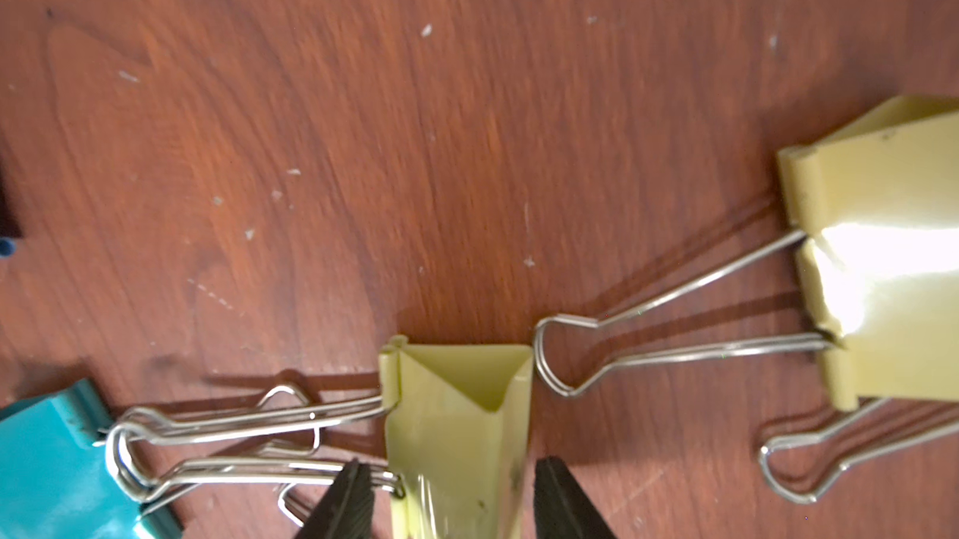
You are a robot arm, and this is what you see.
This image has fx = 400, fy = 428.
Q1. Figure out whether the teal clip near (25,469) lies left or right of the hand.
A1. The answer is left.

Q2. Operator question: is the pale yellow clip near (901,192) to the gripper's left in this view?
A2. nope

